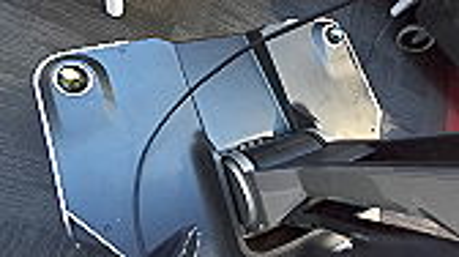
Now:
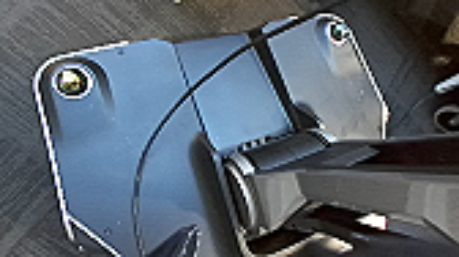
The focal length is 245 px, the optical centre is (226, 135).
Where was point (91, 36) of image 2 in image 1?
hidden
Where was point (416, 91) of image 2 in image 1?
[376, 21]
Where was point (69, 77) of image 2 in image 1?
moved
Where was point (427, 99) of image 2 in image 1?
[387, 25]
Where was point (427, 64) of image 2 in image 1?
out of view
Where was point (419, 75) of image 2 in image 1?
[373, 3]
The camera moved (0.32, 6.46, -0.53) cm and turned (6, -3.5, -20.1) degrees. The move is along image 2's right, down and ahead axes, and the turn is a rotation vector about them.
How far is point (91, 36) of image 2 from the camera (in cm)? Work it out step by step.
In image 1: hidden, so can't triangulate
Depth ~ 65.1 cm
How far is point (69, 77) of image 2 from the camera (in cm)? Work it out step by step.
In image 1: it moved, so can't triangulate
Depth ~ 38.7 cm
